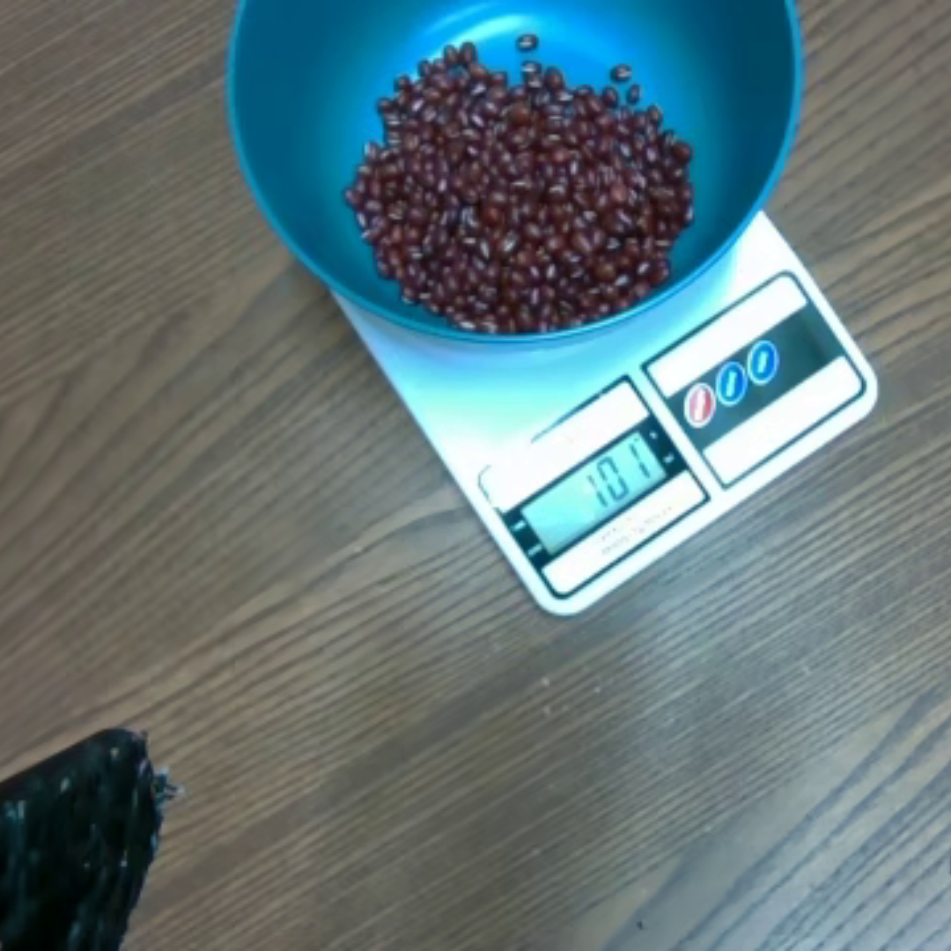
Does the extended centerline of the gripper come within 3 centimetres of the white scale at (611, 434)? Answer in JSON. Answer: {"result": false}
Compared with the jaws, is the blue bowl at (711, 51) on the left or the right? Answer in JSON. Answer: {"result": "right"}
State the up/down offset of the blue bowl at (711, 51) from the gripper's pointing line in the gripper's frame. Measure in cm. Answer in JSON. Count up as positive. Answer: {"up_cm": 7.5}
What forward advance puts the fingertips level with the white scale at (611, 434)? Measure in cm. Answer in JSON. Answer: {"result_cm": 21.9}
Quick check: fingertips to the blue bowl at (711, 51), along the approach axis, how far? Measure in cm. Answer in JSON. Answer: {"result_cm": 25.6}
